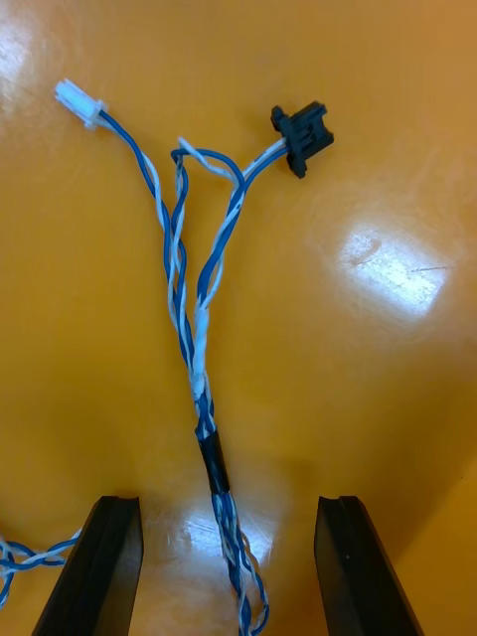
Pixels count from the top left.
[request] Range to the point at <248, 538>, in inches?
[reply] 4.5
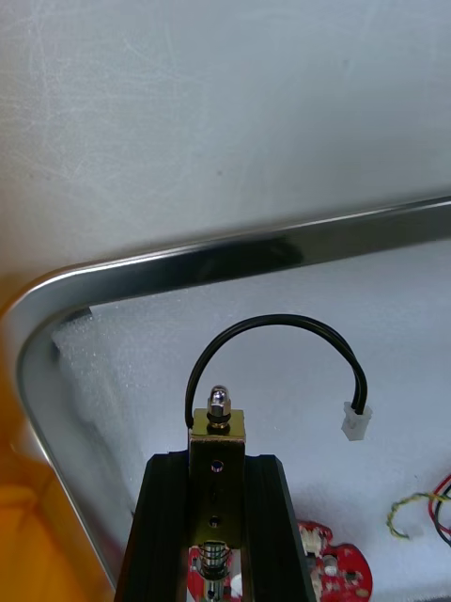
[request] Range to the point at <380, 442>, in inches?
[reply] 6.4
